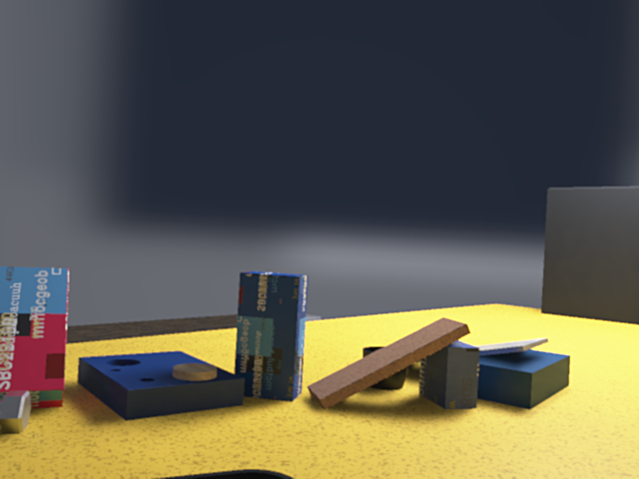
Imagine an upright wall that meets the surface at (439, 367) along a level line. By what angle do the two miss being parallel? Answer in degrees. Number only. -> 0
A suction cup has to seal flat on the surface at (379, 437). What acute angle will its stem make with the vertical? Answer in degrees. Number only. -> 0
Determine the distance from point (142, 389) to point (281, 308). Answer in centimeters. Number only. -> 13
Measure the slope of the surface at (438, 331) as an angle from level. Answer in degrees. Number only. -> 26
